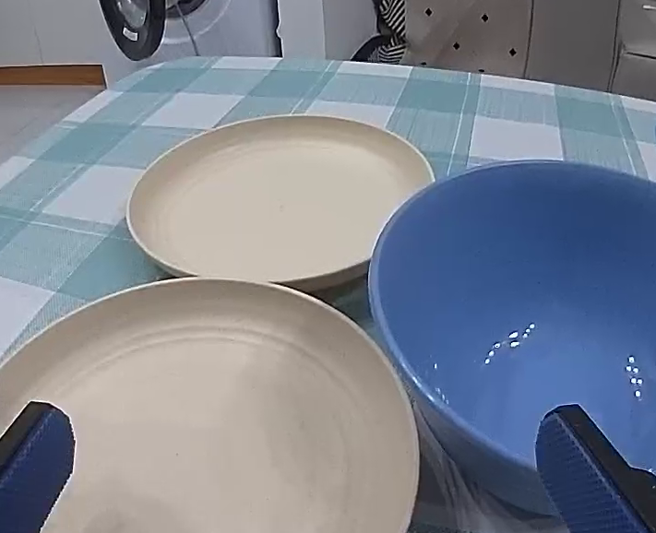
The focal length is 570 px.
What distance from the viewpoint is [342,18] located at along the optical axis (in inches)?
59.03

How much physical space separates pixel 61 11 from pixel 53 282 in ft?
5.88

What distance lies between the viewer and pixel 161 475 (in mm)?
221

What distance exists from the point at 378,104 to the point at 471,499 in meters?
0.38

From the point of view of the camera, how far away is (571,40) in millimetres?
956

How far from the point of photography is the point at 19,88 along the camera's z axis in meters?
1.97

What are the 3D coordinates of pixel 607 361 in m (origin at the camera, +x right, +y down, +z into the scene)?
(0.130, 0.045, 0.238)

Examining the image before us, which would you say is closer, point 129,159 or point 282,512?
point 282,512

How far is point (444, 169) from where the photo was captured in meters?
0.41

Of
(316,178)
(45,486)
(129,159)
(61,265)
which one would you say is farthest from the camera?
(129,159)

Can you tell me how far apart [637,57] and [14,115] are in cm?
190.8

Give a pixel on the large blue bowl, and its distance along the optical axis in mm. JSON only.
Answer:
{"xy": [584, 325], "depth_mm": 249}

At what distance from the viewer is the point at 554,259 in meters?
0.25

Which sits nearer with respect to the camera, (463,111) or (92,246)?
(92,246)

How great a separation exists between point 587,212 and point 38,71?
220.3 cm

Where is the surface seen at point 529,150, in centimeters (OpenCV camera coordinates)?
(16.2, -9.2, 42.9)

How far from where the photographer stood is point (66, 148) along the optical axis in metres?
0.48

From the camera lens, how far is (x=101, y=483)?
8.55 inches
